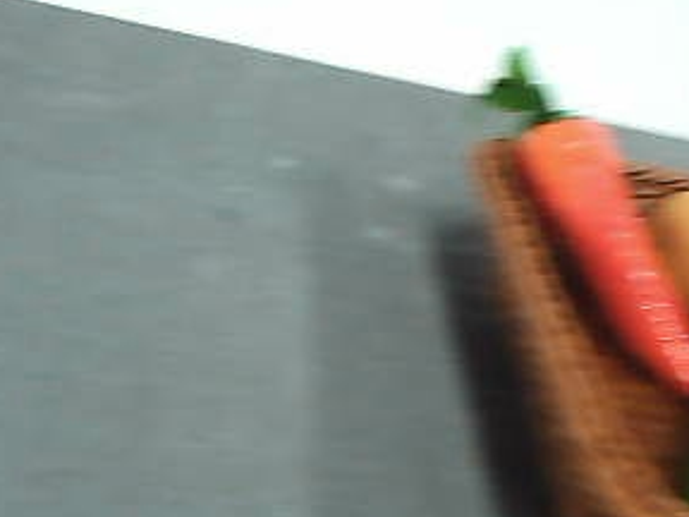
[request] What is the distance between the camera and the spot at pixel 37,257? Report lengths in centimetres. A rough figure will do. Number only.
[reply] 43
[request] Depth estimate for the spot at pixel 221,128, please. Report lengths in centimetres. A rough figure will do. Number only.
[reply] 61
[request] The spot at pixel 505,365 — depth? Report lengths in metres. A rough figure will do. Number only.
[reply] 0.44
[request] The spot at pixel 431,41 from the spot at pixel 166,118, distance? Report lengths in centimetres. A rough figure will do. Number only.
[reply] 23
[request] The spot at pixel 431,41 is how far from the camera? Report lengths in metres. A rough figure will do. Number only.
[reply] 0.76
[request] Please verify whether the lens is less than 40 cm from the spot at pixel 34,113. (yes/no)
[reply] no
